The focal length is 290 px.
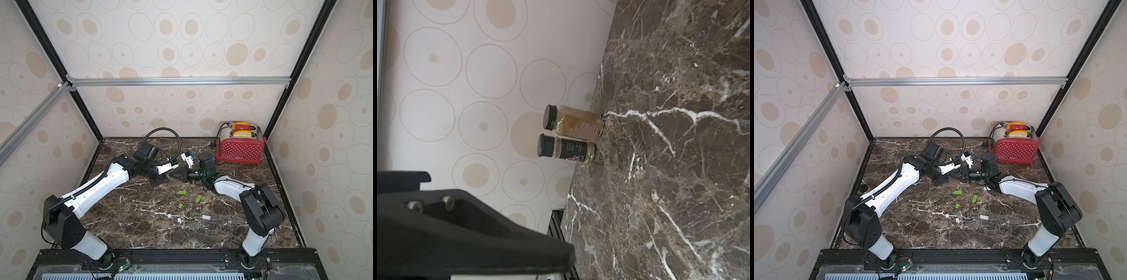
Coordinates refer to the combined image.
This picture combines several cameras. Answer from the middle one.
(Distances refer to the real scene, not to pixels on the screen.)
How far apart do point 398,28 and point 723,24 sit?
1.789ft

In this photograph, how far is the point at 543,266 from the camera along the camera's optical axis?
0.10 metres

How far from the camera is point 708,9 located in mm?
318

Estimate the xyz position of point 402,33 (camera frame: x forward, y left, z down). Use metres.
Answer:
(0.561, 0.301, -0.184)

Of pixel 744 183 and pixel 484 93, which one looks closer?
pixel 744 183

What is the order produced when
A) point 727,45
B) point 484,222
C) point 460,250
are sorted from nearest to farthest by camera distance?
point 460,250, point 484,222, point 727,45

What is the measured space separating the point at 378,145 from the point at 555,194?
15.81 inches

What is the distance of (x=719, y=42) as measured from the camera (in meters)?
0.29

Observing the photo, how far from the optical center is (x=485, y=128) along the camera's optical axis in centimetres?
65.0

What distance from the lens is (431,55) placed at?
58.4 centimetres

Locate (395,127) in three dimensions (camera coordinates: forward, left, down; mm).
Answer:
(605, 343, -21)

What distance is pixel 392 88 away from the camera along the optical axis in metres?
0.58

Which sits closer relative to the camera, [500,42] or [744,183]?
[744,183]

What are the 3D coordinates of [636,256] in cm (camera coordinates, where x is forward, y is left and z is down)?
(36.4, -9.7, 14.3)

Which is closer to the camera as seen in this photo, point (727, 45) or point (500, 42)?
point (727, 45)

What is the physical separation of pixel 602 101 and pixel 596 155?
0.331 feet

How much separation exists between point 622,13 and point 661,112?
0.807 ft

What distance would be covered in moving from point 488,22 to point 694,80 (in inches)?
16.93

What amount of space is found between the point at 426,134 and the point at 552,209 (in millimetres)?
342

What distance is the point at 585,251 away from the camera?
20.29 inches

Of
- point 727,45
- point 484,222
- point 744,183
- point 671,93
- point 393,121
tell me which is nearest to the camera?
point 484,222

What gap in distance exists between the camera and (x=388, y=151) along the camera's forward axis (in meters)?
0.61

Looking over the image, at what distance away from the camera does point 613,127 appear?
0.49 metres
